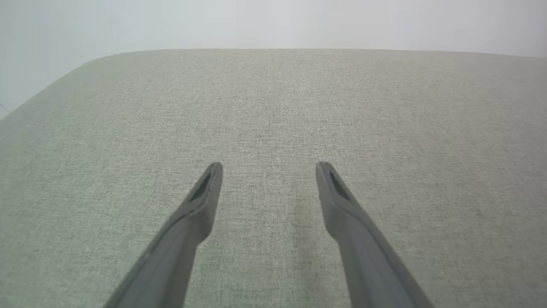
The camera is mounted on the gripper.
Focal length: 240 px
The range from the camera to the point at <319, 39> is 55 cm.
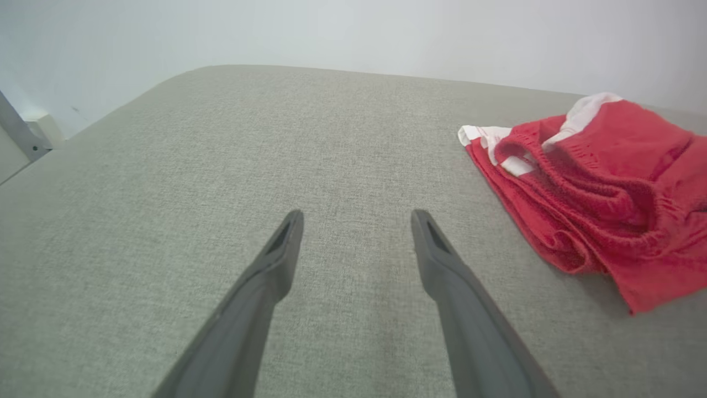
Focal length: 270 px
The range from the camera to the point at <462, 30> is 52 cm.
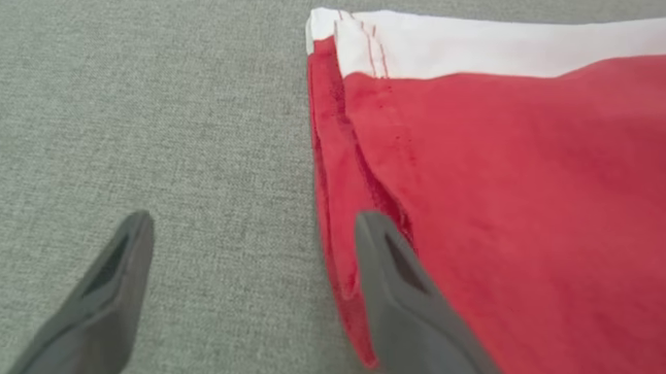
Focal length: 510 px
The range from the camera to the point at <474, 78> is 20 cm.
